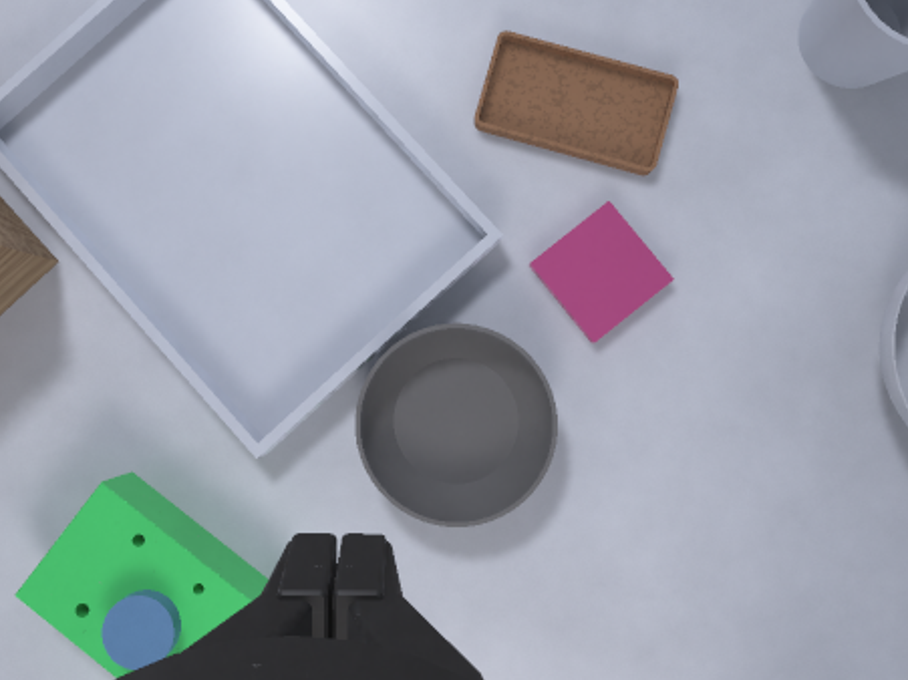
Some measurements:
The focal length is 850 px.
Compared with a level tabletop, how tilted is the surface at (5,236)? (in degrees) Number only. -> 90
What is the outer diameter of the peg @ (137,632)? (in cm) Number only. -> 3.5
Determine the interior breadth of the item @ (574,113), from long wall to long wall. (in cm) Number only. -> 5.0
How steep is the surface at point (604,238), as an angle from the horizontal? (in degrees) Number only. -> 0
